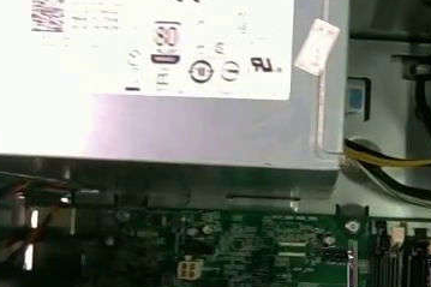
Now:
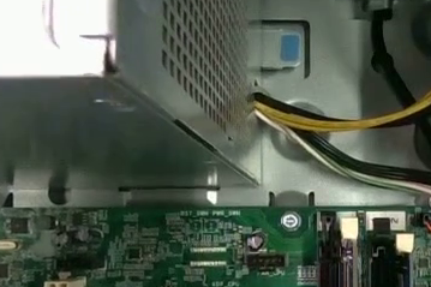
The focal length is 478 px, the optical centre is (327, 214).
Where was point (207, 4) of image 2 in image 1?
hidden
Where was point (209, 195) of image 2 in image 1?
[292, 204]
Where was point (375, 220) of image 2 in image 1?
[416, 229]
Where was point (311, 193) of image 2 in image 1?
[367, 206]
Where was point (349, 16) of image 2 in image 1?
[400, 76]
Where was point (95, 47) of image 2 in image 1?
[334, 158]
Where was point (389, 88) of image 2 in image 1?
[427, 132]
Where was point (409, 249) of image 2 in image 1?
out of view
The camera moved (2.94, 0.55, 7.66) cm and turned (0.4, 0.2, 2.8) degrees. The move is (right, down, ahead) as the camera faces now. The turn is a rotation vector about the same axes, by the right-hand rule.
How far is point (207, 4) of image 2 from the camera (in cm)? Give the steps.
Match in image 1: hidden, so can't triangulate
Estimated depth ≈ 11.0 cm
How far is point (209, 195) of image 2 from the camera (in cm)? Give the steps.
Match in image 1: (292, 204)
Lens distortion: small
Without the rotation = (292, 204) rotated by (-0.4, -0.2, -2.8) degrees = (290, 209)
Shift in x = 290 − 209 = 81 px
Pixels from centre = 290 − 327 = -37 px
Depth = (focal length × move right − pixels from centre × move ahead) ÷ shift = (478 × 2.94 − (-37) × 7.66) ÷ 81 = (1405.32 − (-283.42)) ÷ 81 = 1688.74 ÷ 81 = 20.8 cm
